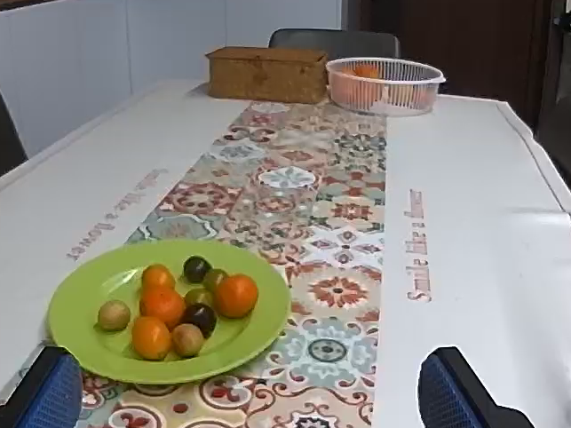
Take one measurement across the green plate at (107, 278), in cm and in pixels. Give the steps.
Actual size ~ 21.8 cm
Opposite edges: (48, 312), (288, 312)
Size in pixels = 288 - 48 = 240 px
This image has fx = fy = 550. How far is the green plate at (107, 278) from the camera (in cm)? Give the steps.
Distance from the camera = focal length * actual size / size in pixels = 550 * 21.8 / 240 = 50.0 cm
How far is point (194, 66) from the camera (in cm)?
222.0
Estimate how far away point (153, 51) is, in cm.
222.9
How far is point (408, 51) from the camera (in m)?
2.442
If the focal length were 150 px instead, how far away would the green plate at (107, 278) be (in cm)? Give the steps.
Distance from the camera = focal length * actual size / size in pixels = 150 * 21.8 / 240 = 13.6 cm
